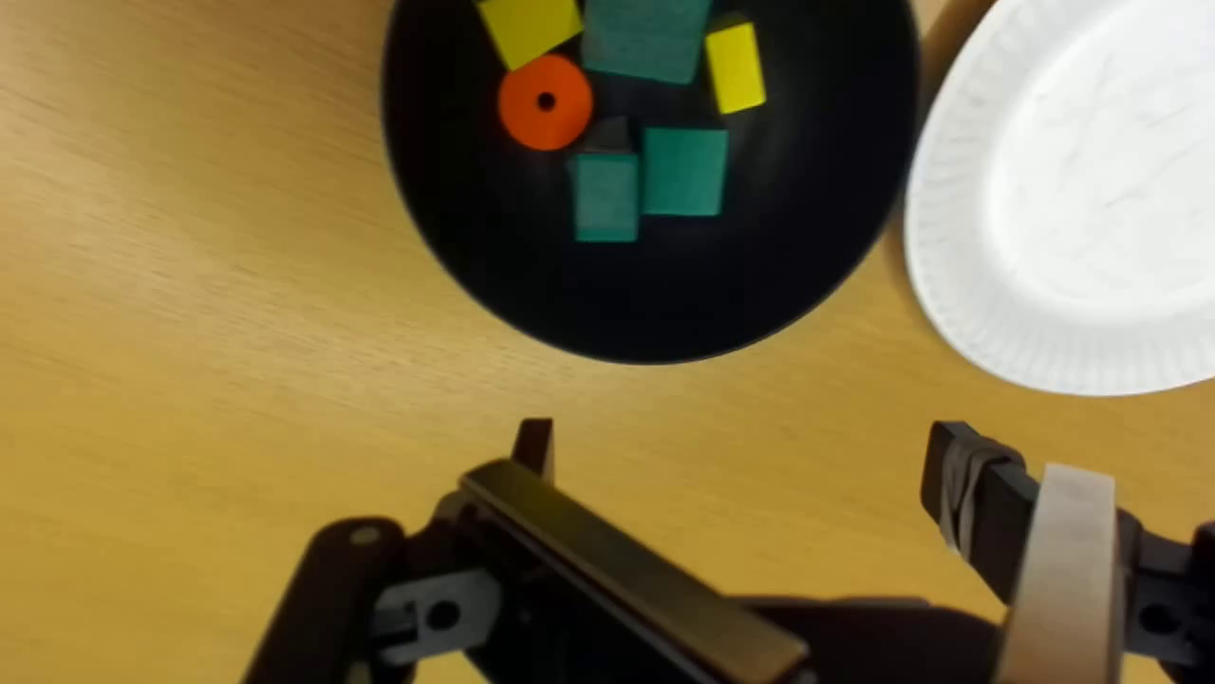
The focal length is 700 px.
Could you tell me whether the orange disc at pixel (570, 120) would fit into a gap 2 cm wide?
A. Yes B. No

B. No

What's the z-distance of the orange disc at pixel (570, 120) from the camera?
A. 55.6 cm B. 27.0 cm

B. 27.0 cm

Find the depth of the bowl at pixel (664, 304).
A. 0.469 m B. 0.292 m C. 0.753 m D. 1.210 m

B. 0.292 m

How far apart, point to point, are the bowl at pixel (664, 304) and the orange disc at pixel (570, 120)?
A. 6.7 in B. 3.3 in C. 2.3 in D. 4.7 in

B. 3.3 in

